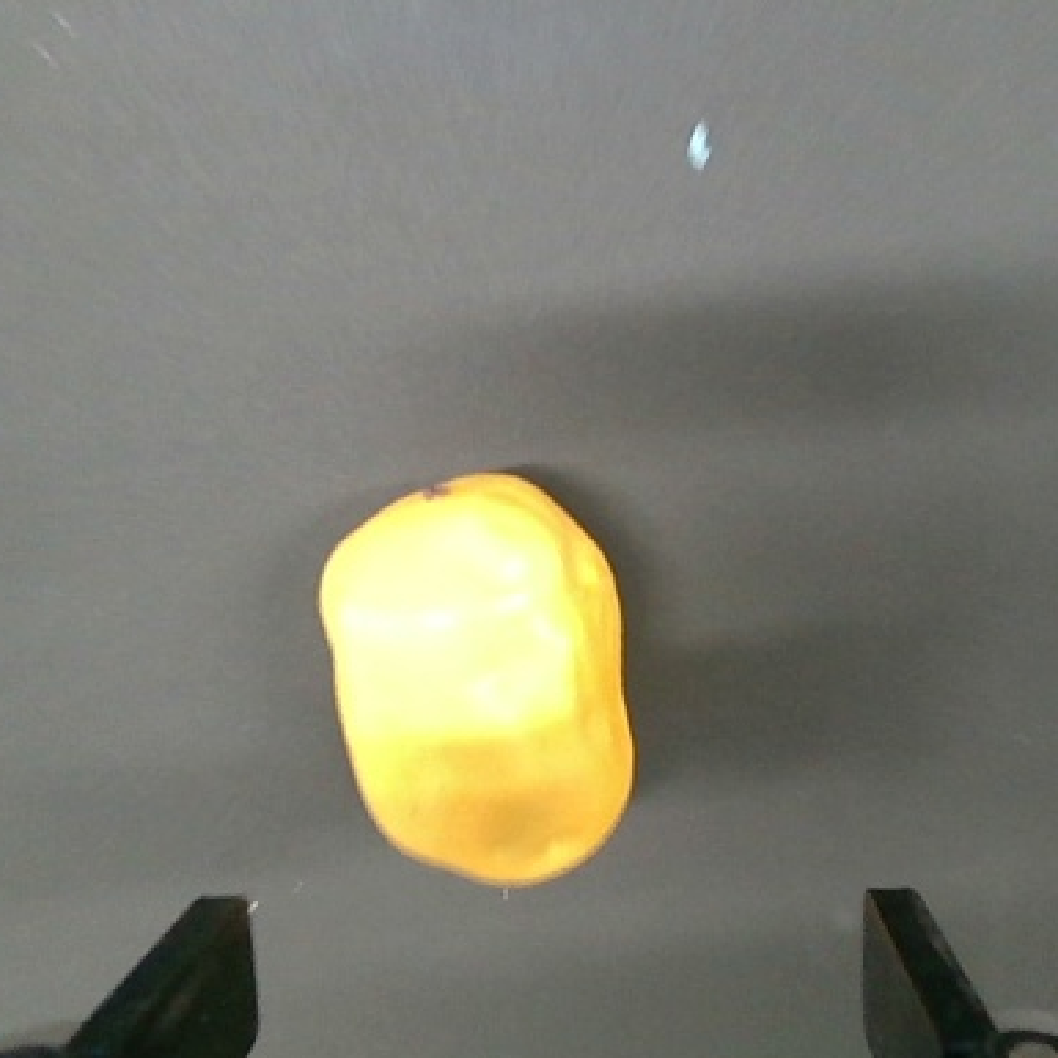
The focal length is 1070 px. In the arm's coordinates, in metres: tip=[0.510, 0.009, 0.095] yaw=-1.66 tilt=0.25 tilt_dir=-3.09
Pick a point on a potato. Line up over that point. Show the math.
Potato: at (479, 677)
Spot straight below the gripper: (568, 766)
Gap right in the image ≈ -0.017 m
Gap up in the image ≈ 0.021 m
Image right, in the arm's axes = (cos(yaw), sin(yaw)) = (cos(-1.66), sin(-1.66)) = (-0.089, -0.996)
Image up, in the arm's axes = (-sin(yaw), cos(yaw)) = (0.996, -0.089)
Move = gap right × image right + gap up × image up = -0.017 × (-0.089, -0.996) + 0.021 × (0.996, -0.089) = (0.022, 0.015) m
New position = tip + move = (0.510, 0.009) + (0.022, 0.015) = (0.532, 0.024) m
Distance to move = √(0.022² + 0.015²) = 0.027 m
Lined up before the move (within 0.02 m)? 0.027 ≥ 0.02, so no
